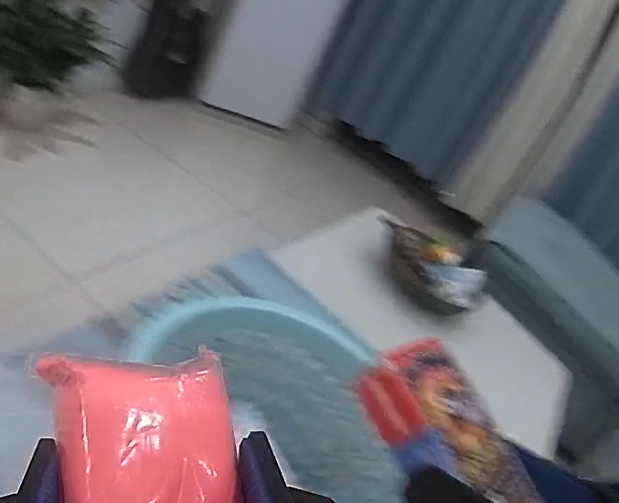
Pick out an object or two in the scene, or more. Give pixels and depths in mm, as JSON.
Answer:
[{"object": "pink plastic-wrapped packet", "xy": [142, 450], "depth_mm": 96}]

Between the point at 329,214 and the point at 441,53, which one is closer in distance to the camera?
the point at 329,214

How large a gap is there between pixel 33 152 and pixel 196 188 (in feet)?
1.905

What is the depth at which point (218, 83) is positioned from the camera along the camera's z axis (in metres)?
2.510

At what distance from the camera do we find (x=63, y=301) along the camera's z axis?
1.243m

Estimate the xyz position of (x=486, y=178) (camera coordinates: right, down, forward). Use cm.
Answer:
(86.9, -35.6, 261.8)

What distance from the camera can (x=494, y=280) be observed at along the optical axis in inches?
66.73

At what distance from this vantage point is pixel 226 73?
2488 mm

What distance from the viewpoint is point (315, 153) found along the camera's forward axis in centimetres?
276.3

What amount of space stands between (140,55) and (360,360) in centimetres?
213.5

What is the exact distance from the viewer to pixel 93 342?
0.678 meters

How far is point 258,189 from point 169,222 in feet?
1.730

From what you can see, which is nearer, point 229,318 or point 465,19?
point 229,318

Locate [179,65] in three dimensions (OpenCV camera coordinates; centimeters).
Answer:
(-55.2, -85.8, 242.9)

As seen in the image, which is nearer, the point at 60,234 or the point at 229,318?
the point at 229,318

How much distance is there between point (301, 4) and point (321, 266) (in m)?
1.669

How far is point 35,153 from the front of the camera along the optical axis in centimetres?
167.5

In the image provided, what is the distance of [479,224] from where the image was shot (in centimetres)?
284.3
